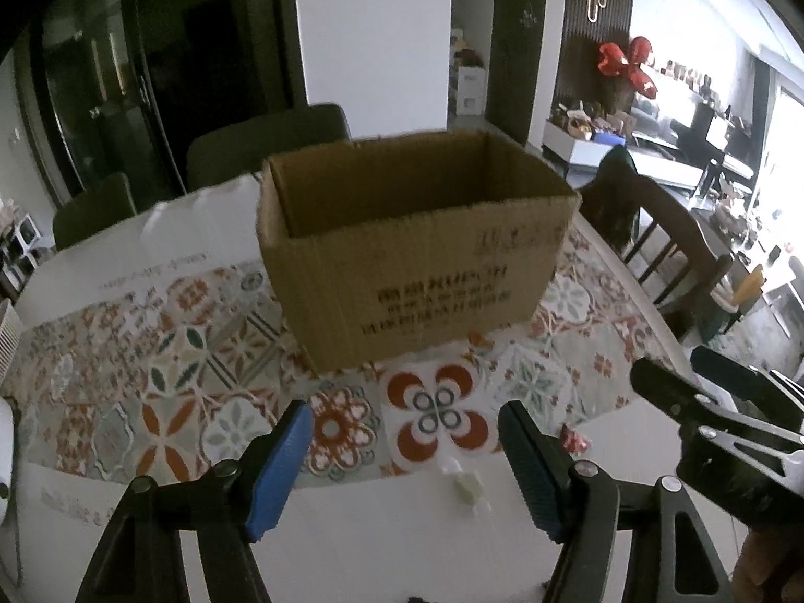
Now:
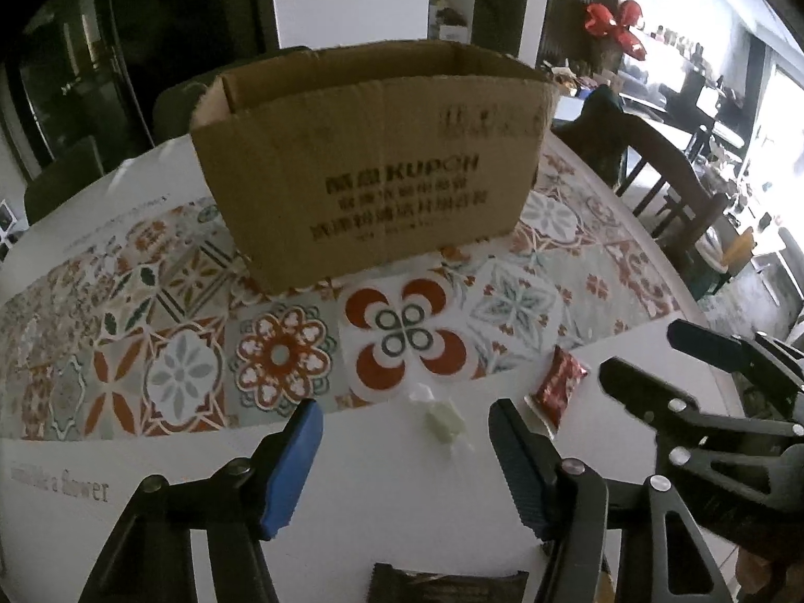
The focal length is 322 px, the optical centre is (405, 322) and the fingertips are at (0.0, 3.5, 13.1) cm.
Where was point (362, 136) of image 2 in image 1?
[411, 258]
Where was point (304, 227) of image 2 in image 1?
[355, 326]
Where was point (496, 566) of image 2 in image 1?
[506, 600]
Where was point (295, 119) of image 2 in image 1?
[353, 246]
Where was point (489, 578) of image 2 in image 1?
out of view
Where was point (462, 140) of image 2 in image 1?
[494, 255]
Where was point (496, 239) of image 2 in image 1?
[517, 325]
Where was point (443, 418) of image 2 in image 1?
[468, 485]
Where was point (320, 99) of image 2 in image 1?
[377, 231]
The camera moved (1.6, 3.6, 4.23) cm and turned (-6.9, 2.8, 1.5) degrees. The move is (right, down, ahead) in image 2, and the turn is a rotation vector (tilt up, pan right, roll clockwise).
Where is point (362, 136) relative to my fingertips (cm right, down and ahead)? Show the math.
In image 1: (411, 258)
Lens distortion: too large to triangulate
Depth ≈ 15.1 cm
Right of the camera ≈ -2.3 cm
Down from the camera ≈ -10.0 cm
From the fingertips = (right, down, depth) - fingertips = (-2.3, -10.0, 15.1) - (0.0, 3.5, 13.1) = (-2.3, -13.5, 2.0) cm
Would the fingertips close on that exact spot? no
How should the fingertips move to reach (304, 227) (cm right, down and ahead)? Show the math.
In image 1: (355, 326)
Lens distortion: too large to triangulate
Depth ≈ 19.3 cm
Right of the camera ≈ -6.5 cm
Down from the camera ≈ -6.1 cm
From the fingertips = (right, down, depth) - fingertips = (-6.5, -6.1, 19.3) - (0.0, 3.5, 13.1) = (-6.5, -9.6, 6.2) cm
Would the fingertips close on that exact spot? no
